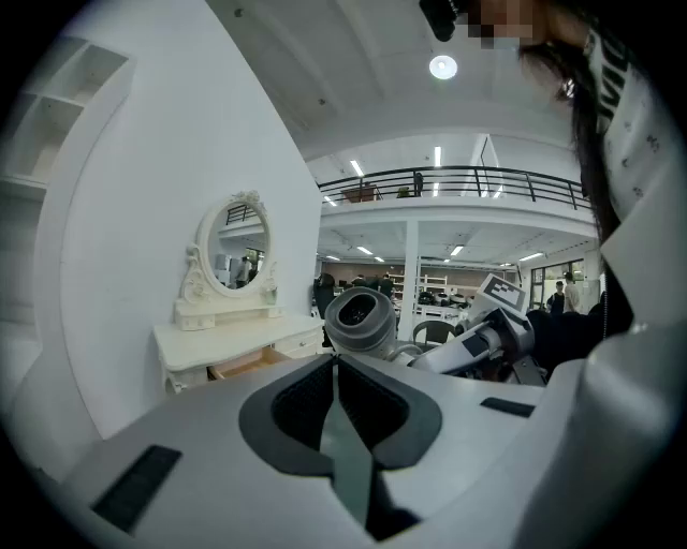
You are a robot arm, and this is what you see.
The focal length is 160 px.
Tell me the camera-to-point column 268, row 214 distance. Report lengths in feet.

4 feet.

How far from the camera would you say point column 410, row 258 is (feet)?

9 feet.

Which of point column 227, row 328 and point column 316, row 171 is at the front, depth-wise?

Point column 227, row 328.

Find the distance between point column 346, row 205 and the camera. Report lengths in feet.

11 feet.

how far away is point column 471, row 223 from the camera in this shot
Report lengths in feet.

8 feet.

